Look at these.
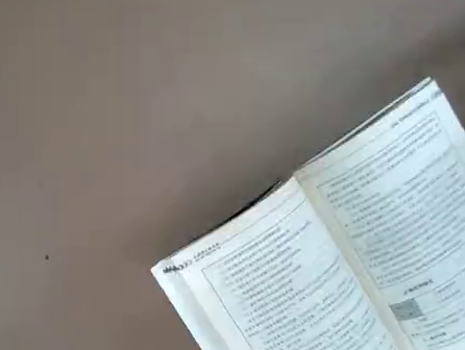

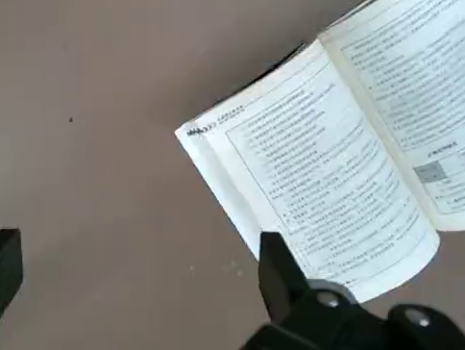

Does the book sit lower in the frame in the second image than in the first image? No
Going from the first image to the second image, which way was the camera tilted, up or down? Down
